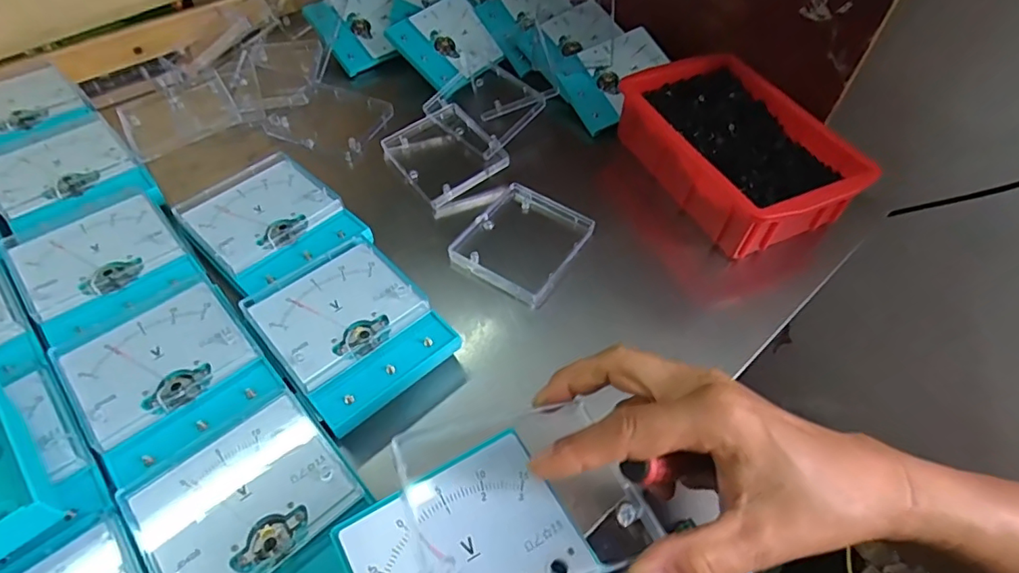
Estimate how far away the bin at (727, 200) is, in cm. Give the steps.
Edges: (657, 66), (814, 230)
Actual size ≈ 20.6 cm
Apparent size = √((814 − 657)² + (230 − 66)²) = 227 px
Focal length ≈ 530 px
Distance = focal length × actual size / apparent size = 530 × 20.6 / 227 = 48.1 cm
